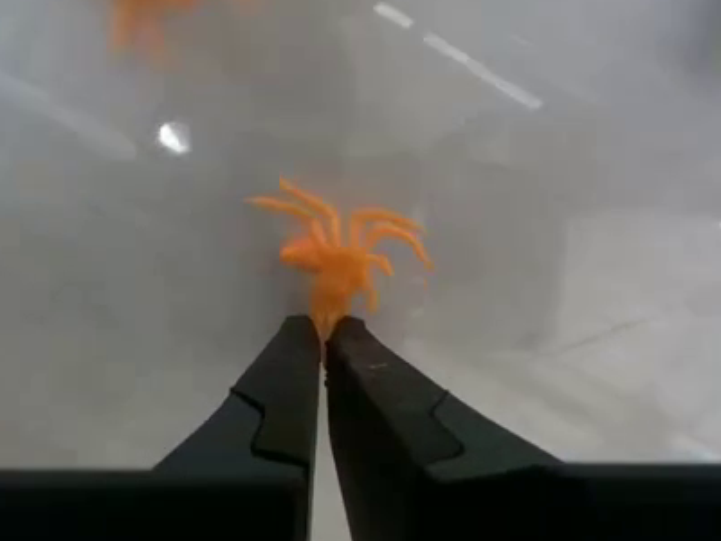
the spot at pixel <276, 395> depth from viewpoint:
3in
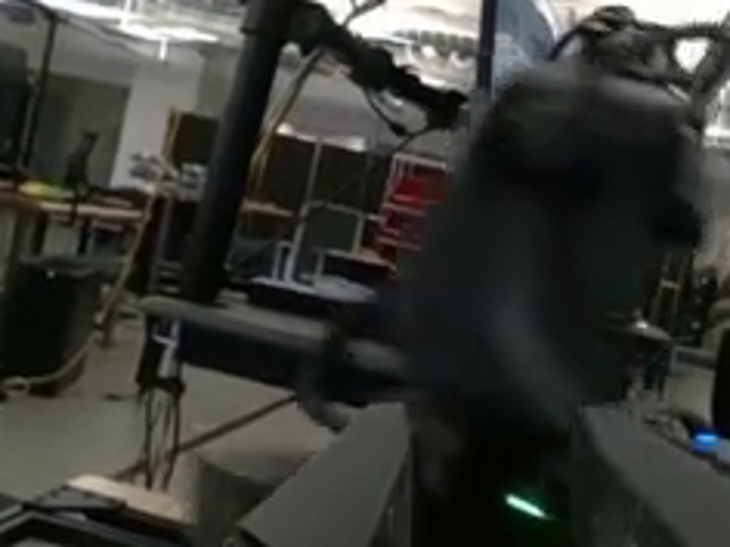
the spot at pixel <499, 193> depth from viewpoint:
10in
